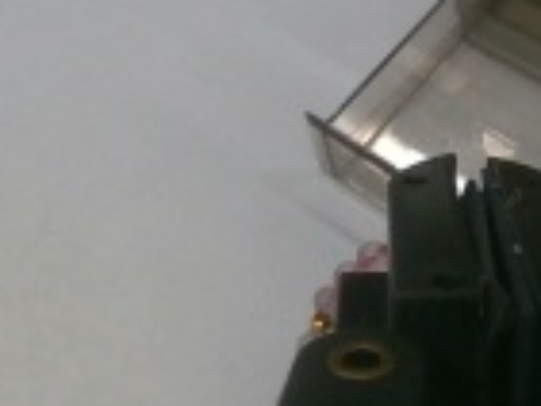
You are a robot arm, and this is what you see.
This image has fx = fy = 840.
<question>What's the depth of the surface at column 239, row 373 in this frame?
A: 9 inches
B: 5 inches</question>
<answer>A</answer>
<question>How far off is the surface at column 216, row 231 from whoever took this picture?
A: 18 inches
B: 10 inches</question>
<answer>B</answer>
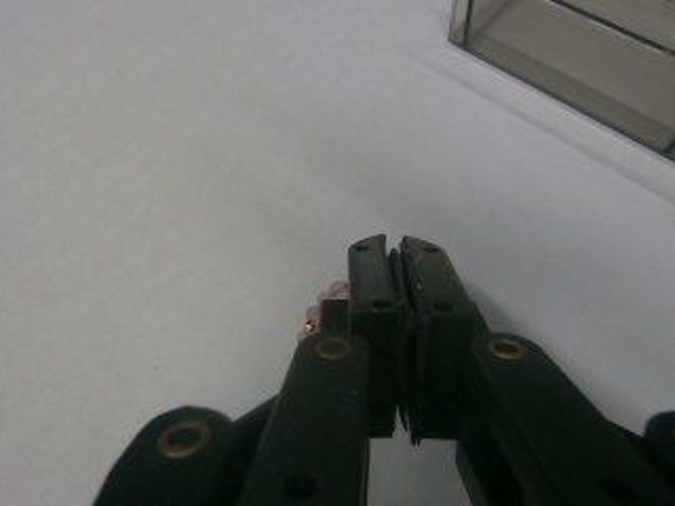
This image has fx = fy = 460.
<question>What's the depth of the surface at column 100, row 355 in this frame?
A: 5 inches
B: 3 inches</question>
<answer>A</answer>
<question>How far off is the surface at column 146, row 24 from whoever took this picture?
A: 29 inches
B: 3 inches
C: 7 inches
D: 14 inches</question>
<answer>C</answer>
